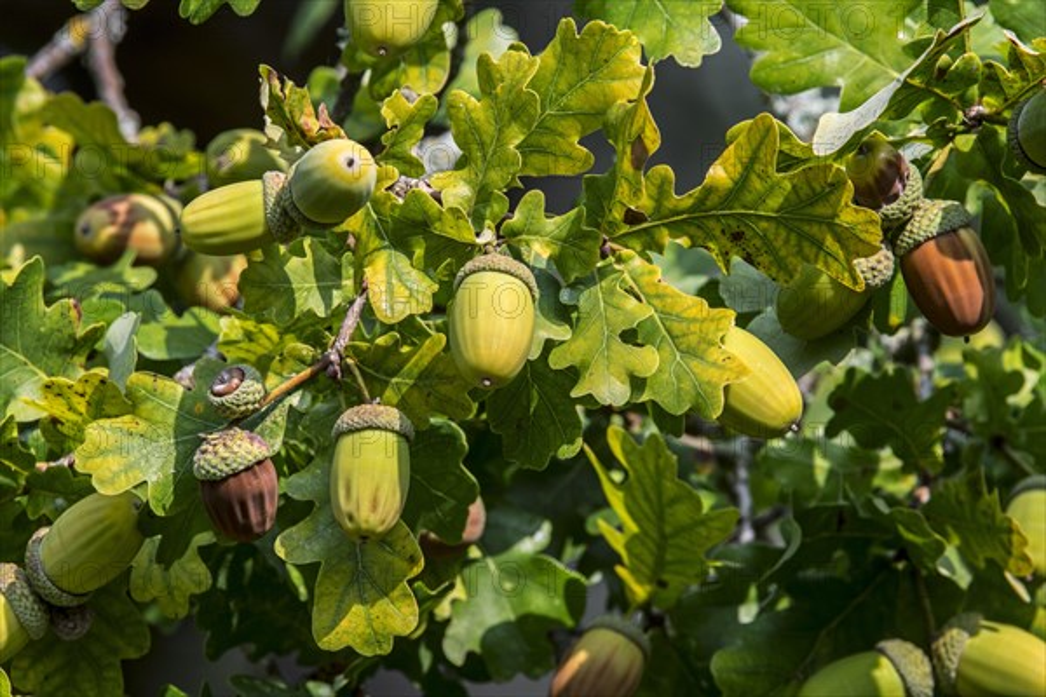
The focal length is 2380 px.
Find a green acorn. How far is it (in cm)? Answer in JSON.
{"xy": [370, 469], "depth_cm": 50.0}
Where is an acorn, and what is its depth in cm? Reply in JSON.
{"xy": [947, 269], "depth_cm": 53.4}
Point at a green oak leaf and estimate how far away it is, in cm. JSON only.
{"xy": [762, 211], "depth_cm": 52.0}
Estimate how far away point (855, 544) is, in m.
0.61
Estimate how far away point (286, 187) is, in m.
0.52
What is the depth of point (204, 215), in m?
0.52
